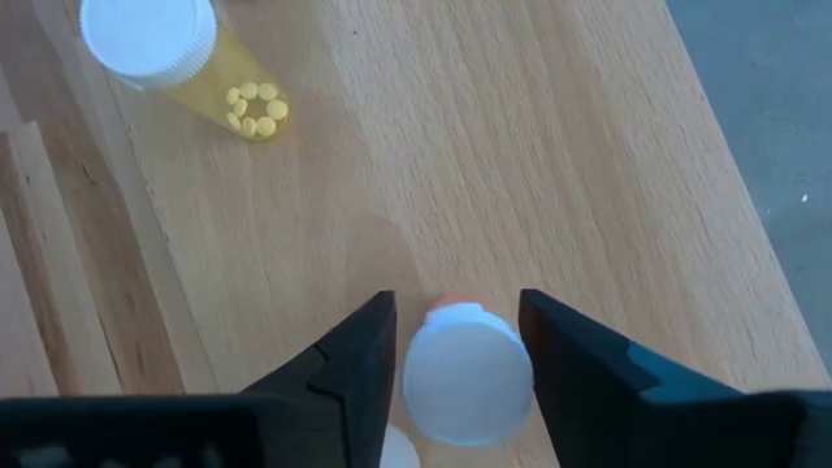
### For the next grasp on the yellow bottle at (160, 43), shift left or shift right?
That's left.

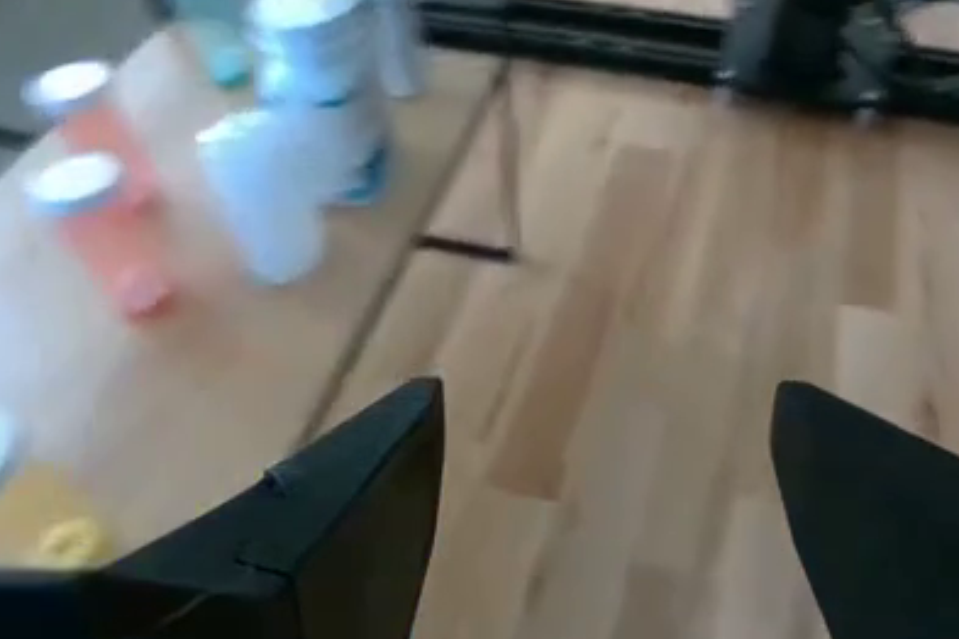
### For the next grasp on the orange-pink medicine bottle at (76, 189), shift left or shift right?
That's left.

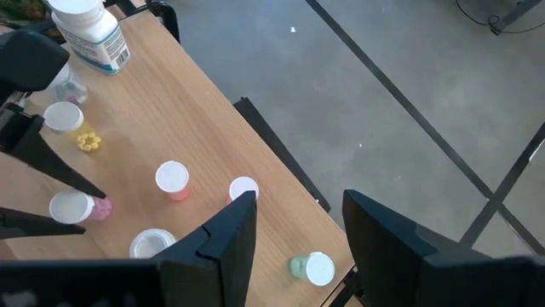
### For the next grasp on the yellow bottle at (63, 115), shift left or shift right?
That's left.

